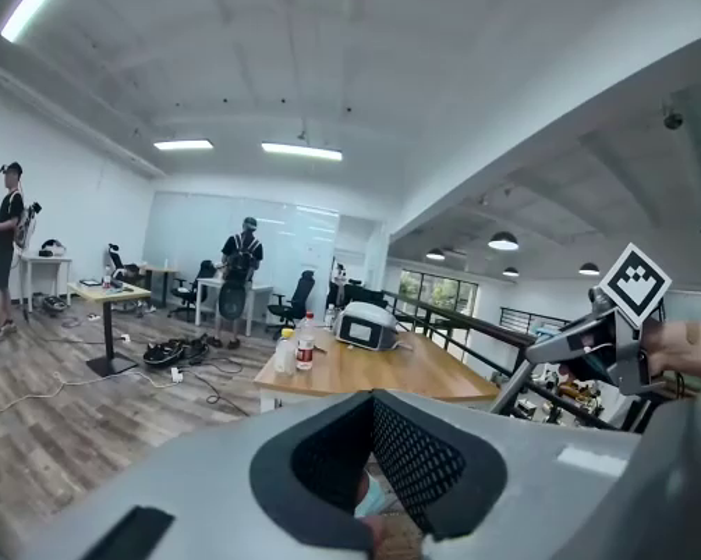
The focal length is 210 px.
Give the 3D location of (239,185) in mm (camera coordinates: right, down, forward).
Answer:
(-2303, -1917, 3927)

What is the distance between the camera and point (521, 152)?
3.259 ft

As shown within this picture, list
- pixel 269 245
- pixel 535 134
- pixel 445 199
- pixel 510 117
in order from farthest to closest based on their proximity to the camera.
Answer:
pixel 269 245 → pixel 445 199 → pixel 510 117 → pixel 535 134

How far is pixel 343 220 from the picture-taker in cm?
435.0

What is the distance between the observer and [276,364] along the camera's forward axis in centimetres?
73.0

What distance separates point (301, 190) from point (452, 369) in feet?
13.40

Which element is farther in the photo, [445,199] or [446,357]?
[445,199]

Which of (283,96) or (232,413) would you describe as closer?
(232,413)

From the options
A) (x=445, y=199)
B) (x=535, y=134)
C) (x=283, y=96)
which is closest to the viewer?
(x=535, y=134)

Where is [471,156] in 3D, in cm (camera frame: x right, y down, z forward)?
(102.2, -108.0, 149.7)

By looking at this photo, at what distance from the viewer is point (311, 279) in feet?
11.99

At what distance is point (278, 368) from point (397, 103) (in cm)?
350.8

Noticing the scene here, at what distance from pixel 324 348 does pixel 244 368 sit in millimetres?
1558

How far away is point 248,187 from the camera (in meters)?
3.94

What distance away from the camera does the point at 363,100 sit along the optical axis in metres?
2.59

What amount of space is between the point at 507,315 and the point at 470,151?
8.02 meters

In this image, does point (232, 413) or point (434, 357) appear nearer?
point (434, 357)

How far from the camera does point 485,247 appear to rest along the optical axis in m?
6.13

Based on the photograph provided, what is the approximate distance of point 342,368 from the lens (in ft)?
2.87

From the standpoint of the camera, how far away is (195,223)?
3.85 metres

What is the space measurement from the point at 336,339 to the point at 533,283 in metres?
8.37

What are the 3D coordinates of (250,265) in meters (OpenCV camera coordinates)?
(-1.268, -0.186, 2.568)

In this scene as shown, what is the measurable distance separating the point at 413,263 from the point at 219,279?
18.156ft
